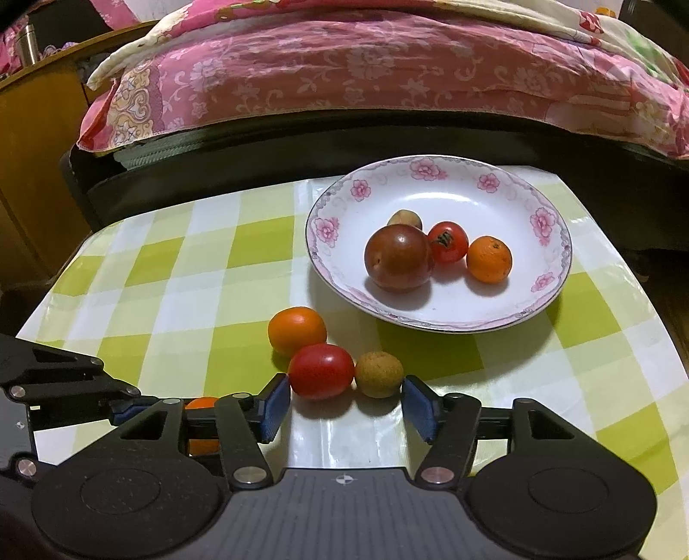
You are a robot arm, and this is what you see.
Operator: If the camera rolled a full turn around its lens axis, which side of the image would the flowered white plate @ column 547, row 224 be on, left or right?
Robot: Right.
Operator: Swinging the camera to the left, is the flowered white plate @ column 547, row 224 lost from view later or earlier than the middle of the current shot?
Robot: Earlier.
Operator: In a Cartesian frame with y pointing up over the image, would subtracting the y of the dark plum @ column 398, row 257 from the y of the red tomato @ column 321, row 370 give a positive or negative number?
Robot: Negative.
